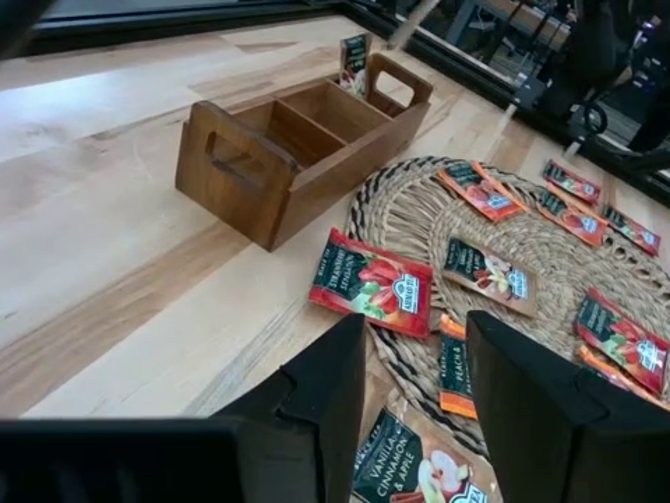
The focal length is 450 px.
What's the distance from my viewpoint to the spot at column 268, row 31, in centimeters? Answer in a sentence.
Looking through the camera, the spot at column 268, row 31 is about 55.5 centimeters away.
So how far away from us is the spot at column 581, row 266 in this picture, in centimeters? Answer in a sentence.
The estimated depth of the spot at column 581, row 266 from the camera is 39.4 centimeters.
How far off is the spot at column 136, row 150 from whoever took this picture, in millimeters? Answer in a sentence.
The spot at column 136, row 150 appears at a camera distance of 314 millimeters.
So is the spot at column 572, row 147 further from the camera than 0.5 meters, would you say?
yes
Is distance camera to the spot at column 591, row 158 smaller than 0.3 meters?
no
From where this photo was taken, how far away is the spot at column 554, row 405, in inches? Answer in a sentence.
Looking through the camera, the spot at column 554, row 405 is about 2.4 inches away.
